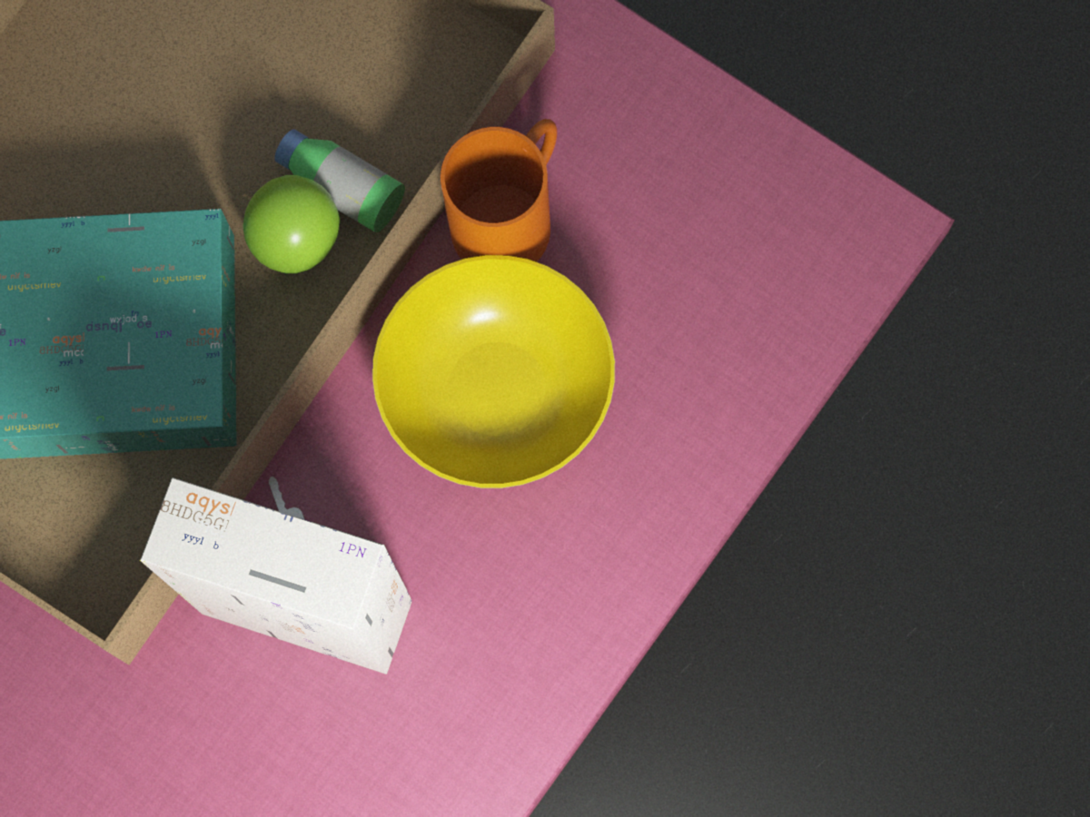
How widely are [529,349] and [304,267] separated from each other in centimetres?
18.6

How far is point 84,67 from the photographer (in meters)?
1.650

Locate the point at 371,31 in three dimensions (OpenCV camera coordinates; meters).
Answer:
(-0.142, -0.311, 1.653)

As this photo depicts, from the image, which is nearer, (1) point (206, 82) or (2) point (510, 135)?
(2) point (510, 135)

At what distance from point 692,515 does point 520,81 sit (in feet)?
1.226

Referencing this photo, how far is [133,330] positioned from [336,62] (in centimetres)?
29.3

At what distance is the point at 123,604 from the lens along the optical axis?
5.029 feet

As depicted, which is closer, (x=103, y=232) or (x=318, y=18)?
(x=103, y=232)

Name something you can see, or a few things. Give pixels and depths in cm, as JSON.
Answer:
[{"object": "bottle", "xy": [343, 178], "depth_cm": 157.3}, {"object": "mug", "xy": [500, 191], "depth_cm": 161.3}]

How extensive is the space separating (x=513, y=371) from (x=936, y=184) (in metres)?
1.130

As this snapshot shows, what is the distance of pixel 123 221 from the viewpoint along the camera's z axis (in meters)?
1.547

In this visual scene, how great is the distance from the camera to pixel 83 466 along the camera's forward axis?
156.2cm

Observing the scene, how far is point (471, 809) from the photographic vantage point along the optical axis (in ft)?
4.888

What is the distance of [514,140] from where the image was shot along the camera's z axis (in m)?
1.517

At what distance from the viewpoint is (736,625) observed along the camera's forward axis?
7.884ft

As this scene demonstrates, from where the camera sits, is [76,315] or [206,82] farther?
[206,82]

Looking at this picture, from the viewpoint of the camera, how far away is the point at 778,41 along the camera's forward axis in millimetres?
2600

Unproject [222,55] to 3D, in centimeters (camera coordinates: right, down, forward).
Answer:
(-26.5, -29.0, 165.0)
